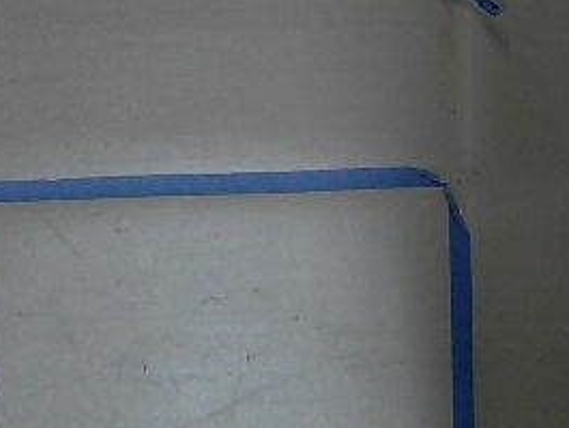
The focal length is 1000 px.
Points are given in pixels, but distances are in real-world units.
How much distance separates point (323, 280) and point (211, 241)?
55 millimetres

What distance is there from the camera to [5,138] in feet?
1.561

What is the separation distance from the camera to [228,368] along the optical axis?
0.480 meters

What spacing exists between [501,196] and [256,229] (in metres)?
0.115

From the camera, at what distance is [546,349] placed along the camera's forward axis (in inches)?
18.20

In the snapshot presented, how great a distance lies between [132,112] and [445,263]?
0.528 ft

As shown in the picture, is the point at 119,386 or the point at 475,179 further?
the point at 119,386

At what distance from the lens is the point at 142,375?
1.591 ft

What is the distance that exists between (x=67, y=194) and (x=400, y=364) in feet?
0.573

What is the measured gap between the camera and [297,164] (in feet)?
1.518

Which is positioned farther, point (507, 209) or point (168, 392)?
point (168, 392)

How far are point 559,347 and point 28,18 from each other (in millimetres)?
289

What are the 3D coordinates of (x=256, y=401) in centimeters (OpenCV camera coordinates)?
(-1.3, 8.9, 48.1)

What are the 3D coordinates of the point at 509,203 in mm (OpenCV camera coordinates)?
(104, -5, 454)

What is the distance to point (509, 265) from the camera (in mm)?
459

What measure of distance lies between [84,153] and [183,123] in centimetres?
4.8

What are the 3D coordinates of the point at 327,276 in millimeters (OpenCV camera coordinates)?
(20, 29, 468)

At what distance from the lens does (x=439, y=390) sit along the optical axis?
0.471 meters

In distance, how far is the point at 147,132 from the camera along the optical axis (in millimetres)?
468

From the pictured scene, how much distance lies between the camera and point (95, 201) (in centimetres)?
47.5
